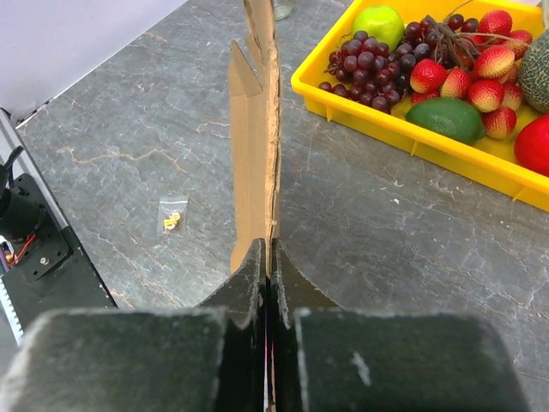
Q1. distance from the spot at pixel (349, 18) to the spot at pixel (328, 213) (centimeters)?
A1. 29.4 centimeters

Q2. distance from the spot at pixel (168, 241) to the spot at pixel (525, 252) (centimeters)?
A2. 43.0 centimeters

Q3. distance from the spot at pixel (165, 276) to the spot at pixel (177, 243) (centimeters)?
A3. 4.7 centimeters

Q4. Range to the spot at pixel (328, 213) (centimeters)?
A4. 43.0 centimeters

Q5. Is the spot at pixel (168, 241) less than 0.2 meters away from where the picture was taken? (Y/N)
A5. N

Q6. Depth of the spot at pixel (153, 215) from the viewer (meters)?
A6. 0.482 meters

